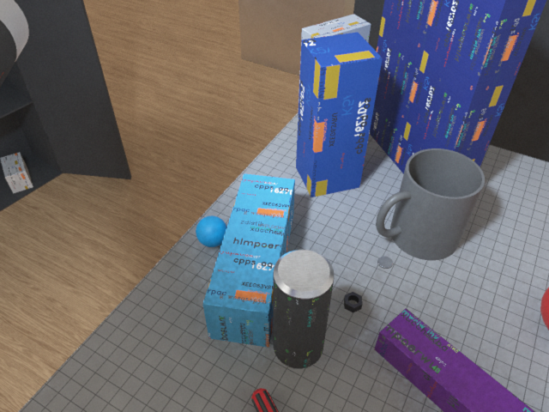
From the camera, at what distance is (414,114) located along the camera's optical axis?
0.644 meters

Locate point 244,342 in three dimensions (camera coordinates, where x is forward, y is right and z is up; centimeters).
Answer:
(51.2, -3.2, -14.6)

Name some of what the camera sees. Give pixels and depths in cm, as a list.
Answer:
- mug (428,213): 54.4 cm
- can (301,306): 41.0 cm

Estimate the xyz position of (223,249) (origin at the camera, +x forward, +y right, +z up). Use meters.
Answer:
(0.520, -0.055, -0.047)

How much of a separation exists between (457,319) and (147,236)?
1250 mm

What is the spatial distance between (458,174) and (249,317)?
313 millimetres

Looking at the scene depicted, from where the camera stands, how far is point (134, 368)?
0.494m

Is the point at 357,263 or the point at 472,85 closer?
the point at 472,85

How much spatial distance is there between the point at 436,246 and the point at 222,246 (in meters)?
0.256

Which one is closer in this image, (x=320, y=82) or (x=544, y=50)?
(x=320, y=82)

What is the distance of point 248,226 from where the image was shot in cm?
54.4

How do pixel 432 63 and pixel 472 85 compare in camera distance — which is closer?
pixel 472 85

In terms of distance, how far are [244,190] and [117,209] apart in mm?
1234

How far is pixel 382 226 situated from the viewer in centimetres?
56.8

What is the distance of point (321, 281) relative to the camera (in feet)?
1.342

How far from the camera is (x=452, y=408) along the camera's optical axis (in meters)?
0.449

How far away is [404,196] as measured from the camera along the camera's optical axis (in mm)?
546

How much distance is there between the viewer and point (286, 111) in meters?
2.143
